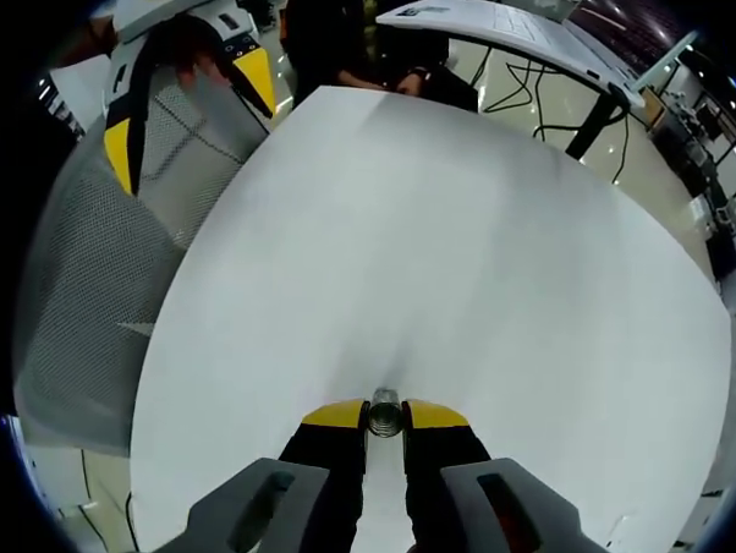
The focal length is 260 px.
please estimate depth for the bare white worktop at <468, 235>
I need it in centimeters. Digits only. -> 20.6
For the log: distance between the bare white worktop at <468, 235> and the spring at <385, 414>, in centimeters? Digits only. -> 16.0
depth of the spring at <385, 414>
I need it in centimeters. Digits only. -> 10.5
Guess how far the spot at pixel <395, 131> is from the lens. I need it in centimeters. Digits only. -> 25.7
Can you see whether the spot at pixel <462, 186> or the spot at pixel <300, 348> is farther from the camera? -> spot at pixel <462, 186>
